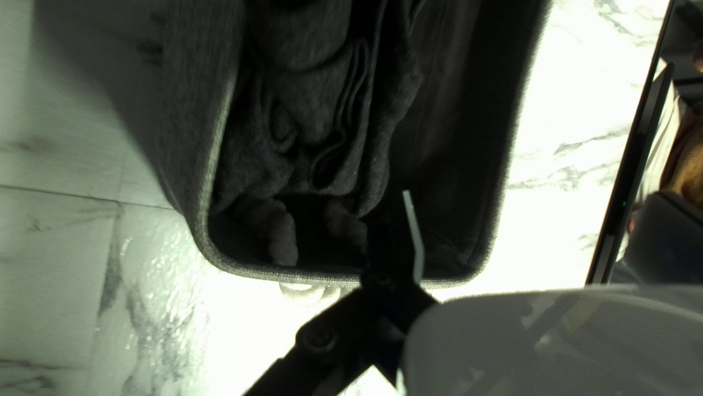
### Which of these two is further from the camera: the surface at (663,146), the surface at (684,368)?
The surface at (663,146) is the more distant one.

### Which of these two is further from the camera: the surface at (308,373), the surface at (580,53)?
The surface at (580,53) is the more distant one.

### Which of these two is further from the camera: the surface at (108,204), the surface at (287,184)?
The surface at (108,204) is the more distant one.

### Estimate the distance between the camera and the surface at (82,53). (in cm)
23.0 cm, roughly.

